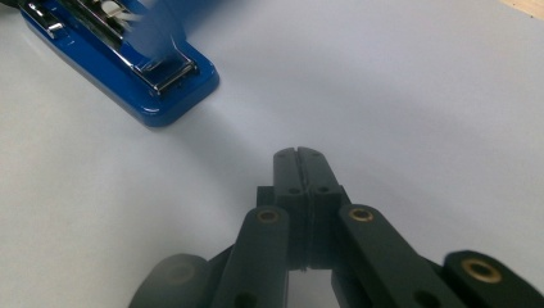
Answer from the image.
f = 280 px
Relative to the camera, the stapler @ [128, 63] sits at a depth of 139 mm.
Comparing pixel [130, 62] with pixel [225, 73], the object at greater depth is pixel [225, 73].
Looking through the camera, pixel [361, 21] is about 186 mm away.
